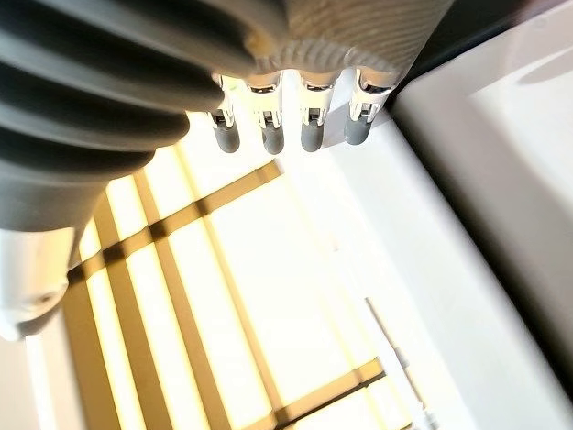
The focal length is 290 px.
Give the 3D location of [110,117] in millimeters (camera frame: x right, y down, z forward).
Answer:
(-35, -19, 57)

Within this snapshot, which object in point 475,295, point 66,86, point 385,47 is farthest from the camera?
point 475,295

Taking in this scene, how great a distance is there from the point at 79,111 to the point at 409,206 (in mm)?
148

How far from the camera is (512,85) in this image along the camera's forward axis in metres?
0.172

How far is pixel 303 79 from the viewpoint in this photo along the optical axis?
0.107m

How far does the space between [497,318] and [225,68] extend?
15.3cm

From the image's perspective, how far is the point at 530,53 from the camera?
0.174 meters

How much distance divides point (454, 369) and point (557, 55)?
17.9cm

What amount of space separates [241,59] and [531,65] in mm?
189

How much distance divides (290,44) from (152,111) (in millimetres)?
37

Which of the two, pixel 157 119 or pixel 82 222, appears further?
pixel 82 222

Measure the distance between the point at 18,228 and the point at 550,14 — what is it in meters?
0.274

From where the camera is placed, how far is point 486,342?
134 mm

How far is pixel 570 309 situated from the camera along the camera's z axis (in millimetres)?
140

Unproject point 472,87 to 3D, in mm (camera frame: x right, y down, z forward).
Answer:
(106, -72, 176)

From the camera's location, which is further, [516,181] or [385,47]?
[516,181]

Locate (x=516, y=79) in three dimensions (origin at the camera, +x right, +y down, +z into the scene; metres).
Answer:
(0.128, -0.076, 0.172)

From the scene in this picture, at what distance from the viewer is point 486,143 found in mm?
167

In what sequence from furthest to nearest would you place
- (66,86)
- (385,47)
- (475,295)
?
1. (475,295)
2. (385,47)
3. (66,86)

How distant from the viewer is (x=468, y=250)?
0.484ft

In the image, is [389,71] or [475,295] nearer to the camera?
[389,71]

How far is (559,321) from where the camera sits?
0.456 ft

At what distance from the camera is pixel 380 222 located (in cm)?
15.9
